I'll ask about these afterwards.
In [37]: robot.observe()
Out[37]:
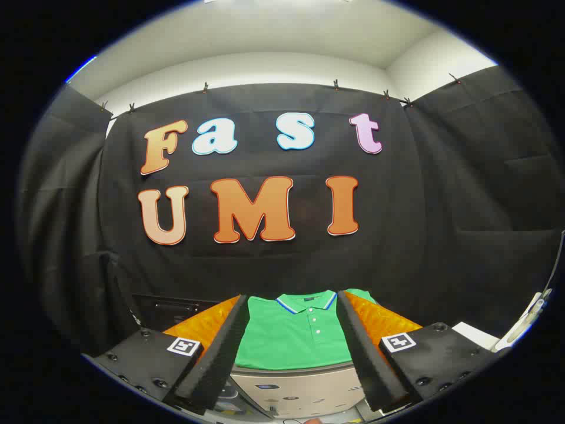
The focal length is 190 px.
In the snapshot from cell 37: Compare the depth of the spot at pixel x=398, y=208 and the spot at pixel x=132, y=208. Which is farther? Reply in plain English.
Looks like the spot at pixel x=398, y=208.

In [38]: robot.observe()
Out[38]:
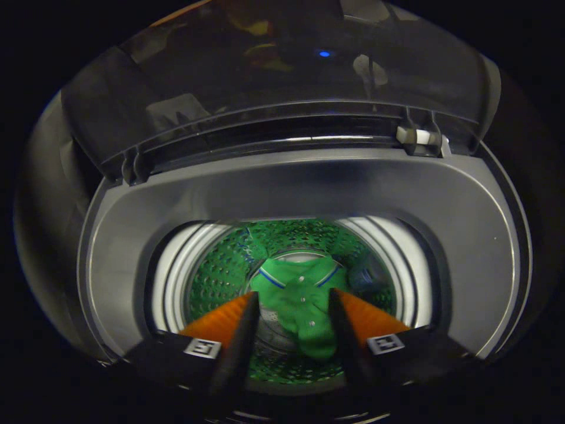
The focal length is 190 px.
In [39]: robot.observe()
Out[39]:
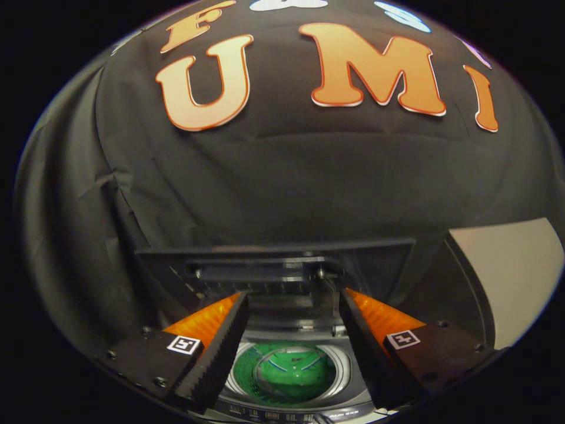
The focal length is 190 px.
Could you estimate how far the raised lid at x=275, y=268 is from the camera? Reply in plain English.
I'd say 184mm.

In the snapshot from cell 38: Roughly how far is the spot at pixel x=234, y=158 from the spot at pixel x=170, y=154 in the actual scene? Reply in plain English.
Looks like 68mm.

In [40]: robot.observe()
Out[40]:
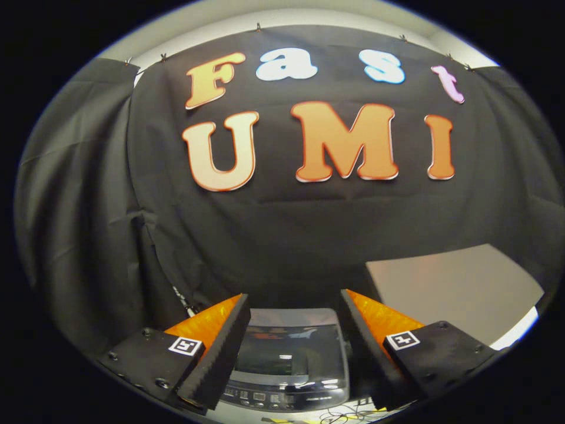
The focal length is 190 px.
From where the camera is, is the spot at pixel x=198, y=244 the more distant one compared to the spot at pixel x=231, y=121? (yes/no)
Yes

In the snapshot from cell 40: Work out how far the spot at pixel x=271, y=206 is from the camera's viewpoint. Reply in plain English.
672mm or so.

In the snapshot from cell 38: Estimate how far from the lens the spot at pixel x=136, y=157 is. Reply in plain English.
I'd estimate 127mm.

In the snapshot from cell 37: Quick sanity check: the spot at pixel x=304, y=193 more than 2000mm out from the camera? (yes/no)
No

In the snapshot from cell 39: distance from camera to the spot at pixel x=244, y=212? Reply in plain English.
That's 588mm.

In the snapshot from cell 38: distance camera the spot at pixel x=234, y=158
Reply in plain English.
Estimated at 132mm.

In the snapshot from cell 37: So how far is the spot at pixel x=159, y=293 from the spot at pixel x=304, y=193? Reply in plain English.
About 1012mm.

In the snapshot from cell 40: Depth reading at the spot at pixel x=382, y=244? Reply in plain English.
About 666mm.

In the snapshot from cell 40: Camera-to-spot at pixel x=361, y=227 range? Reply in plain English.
Somewhere near 658mm.

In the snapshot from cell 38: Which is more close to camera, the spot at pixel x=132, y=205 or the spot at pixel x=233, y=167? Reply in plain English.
That would be the spot at pixel x=233, y=167.

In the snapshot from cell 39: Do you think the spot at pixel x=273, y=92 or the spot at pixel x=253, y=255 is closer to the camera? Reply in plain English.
Should be the spot at pixel x=253, y=255.

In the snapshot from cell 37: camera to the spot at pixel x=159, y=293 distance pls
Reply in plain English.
Close to 797mm.

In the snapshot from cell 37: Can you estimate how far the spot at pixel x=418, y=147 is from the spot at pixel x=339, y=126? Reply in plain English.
roughly 564mm

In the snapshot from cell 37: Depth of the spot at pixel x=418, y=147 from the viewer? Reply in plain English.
The camera is 907mm from the spot at pixel x=418, y=147.

